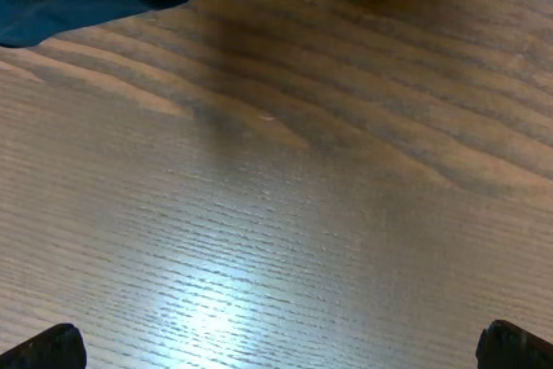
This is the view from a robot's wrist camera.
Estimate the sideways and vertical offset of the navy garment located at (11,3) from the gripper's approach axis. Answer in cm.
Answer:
Shift 6.7 cm left and 7.0 cm up.
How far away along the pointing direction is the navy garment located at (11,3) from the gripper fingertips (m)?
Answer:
0.044 m more.
